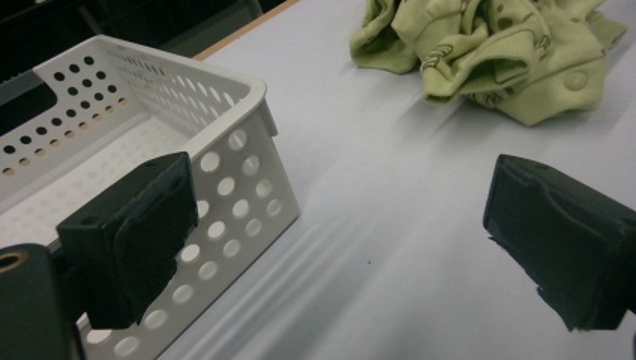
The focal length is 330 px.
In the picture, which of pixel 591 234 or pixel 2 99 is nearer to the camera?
pixel 591 234

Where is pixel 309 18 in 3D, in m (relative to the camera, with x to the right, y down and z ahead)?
(-0.011, -0.214, 0.430)

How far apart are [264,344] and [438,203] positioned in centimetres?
11.1

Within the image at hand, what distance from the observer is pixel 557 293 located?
0.071 meters

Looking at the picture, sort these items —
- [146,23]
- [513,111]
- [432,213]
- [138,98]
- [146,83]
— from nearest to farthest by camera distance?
[432,213] → [513,111] → [146,83] → [138,98] → [146,23]

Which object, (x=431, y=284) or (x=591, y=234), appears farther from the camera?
(x=431, y=284)

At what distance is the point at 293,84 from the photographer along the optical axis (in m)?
0.311

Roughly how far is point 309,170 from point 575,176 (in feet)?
0.477

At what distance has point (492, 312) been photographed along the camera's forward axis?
129mm

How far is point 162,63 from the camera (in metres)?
0.207

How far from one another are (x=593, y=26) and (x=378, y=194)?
7.25 inches

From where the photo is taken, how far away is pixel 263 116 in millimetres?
137

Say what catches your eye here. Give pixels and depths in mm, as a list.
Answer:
- basket (150, 135): 316 mm

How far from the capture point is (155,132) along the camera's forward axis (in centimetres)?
31.6

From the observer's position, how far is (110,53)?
0.304m

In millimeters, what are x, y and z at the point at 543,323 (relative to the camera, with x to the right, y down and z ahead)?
(85, 54, 122)

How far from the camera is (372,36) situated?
0.274m

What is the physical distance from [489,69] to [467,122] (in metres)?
0.038
